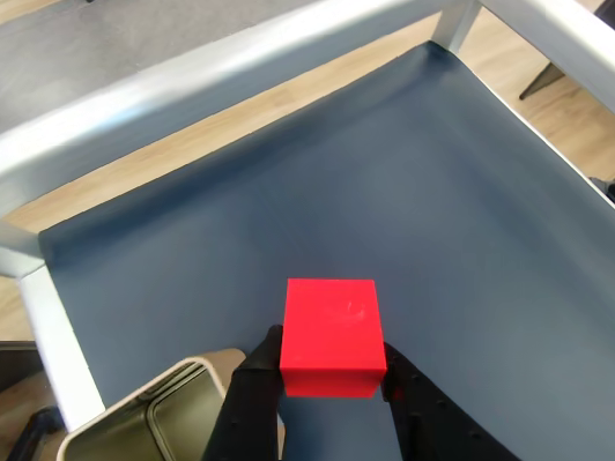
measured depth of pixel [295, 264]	9 inches.
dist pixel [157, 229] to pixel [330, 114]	7 inches.
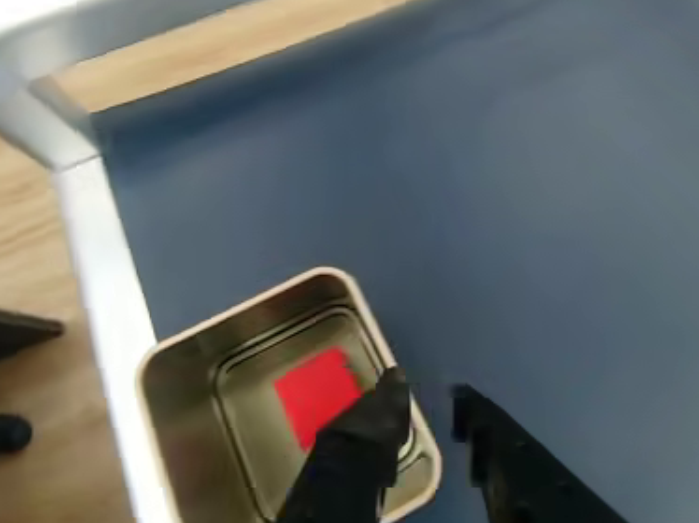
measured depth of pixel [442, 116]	9 inches.
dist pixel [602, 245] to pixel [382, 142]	4 inches.
